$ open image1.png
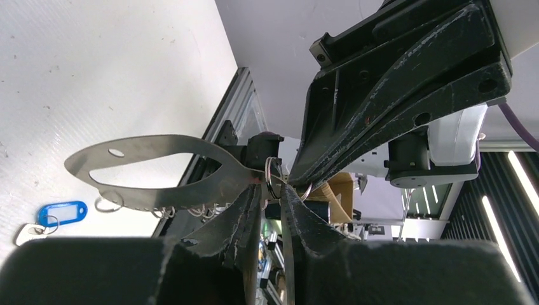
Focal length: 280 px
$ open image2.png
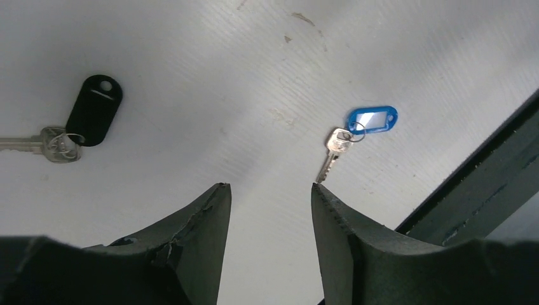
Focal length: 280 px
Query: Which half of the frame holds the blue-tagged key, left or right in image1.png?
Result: left
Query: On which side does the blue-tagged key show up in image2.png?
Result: right
